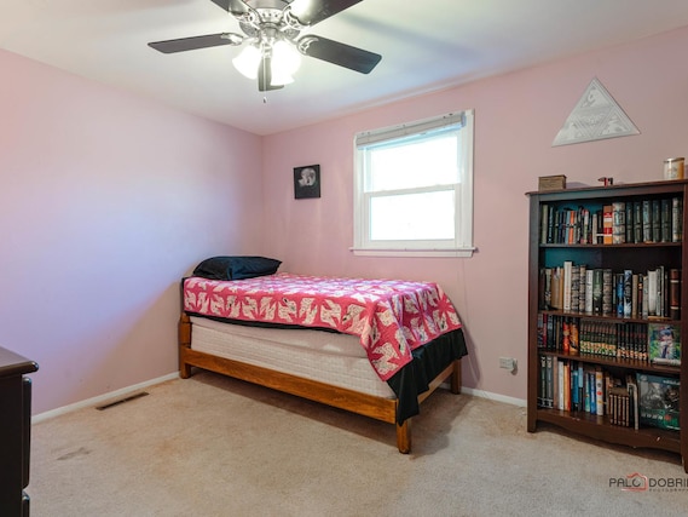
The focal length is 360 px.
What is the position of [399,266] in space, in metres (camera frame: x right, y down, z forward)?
(0.47, 0.07, 3.09)

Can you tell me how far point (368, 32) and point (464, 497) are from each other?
7.99 ft

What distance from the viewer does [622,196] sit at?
6.69 feet

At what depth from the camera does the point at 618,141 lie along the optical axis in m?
2.24

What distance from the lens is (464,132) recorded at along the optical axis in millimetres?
2765

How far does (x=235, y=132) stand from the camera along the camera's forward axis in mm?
3694

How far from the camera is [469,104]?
2.74 m

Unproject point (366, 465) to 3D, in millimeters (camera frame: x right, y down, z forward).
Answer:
(117, 1063, 1872)

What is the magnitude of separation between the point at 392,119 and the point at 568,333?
209cm

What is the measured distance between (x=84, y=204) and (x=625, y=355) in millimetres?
3577

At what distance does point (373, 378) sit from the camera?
6.81 ft

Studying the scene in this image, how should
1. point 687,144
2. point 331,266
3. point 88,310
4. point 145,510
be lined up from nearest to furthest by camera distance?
point 145,510 → point 687,144 → point 88,310 → point 331,266

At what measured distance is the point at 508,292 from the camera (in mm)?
2618

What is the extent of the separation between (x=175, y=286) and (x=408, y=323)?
82.2 inches

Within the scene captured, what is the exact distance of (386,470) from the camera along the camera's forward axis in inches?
72.0

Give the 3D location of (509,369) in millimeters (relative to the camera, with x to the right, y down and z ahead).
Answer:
(1183, 796, 2620)

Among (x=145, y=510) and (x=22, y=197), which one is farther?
(x=22, y=197)

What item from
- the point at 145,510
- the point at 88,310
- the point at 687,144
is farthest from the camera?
the point at 88,310

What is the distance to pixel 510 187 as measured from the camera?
2597 mm

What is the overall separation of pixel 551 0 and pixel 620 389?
2087mm

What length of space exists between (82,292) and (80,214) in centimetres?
55

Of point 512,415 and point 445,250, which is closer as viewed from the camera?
point 512,415
